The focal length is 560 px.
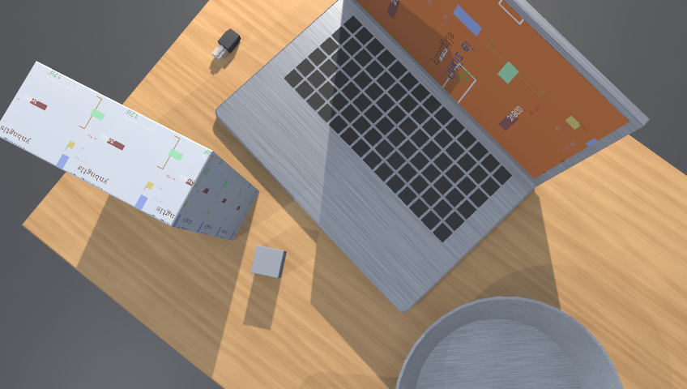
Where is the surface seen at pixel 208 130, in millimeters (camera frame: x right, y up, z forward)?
(-159, 75, 661)

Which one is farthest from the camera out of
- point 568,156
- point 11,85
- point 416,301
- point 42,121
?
point 11,85

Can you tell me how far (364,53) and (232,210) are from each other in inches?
9.59

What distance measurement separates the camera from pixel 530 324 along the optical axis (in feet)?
2.045

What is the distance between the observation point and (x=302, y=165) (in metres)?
0.642

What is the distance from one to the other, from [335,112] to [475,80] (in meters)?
0.161

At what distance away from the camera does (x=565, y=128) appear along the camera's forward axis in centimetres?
52.7

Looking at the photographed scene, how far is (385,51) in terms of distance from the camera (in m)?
0.658

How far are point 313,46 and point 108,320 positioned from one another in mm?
1123

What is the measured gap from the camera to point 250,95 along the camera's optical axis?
2.142 feet

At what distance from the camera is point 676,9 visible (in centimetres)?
157.7

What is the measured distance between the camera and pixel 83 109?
1.404ft

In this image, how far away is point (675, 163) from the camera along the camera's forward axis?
4.990 feet

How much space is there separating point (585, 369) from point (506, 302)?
117mm

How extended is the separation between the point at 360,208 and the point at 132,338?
1.076 meters

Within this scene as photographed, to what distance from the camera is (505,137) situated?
61.5 centimetres

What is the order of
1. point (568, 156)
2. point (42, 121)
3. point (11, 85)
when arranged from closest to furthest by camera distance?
point (42, 121) < point (568, 156) < point (11, 85)

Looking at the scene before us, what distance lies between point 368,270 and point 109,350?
1.105 meters

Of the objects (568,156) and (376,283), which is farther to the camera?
(376,283)

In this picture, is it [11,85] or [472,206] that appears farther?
[11,85]

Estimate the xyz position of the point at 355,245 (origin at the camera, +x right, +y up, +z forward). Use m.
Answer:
(0.013, -0.057, 0.630)

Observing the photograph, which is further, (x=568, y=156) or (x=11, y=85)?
(x=11, y=85)

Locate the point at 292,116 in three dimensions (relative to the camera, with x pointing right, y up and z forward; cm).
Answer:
(-5.9, 9.0, 64.9)
